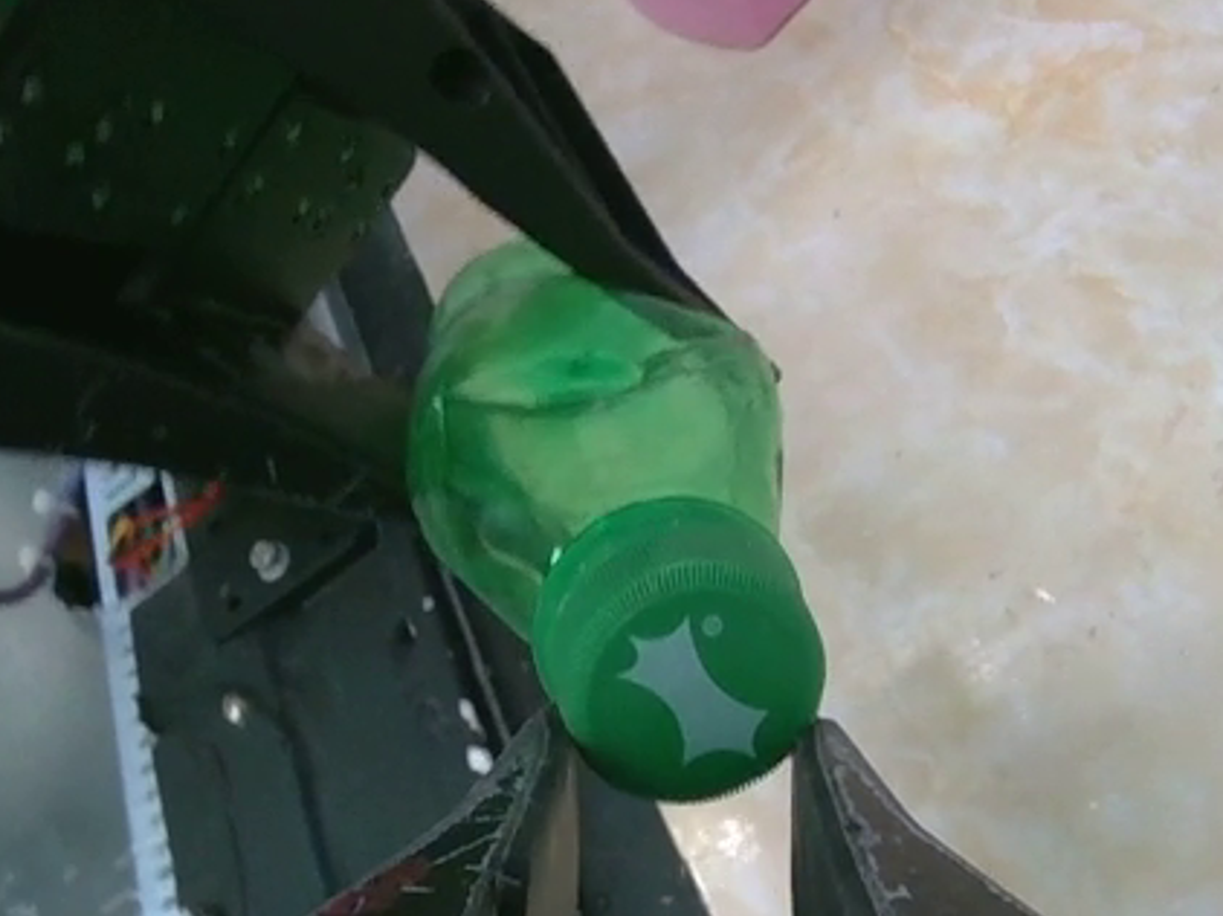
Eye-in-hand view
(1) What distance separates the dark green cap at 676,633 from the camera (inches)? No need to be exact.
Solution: around 5 inches
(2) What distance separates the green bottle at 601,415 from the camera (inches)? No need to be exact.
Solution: around 7 inches
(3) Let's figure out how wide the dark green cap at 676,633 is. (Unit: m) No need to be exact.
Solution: around 0.03 metres
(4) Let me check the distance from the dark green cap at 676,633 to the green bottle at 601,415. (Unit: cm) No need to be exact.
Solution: around 4 centimetres
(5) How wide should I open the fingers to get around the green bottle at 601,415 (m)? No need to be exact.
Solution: around 0.05 metres
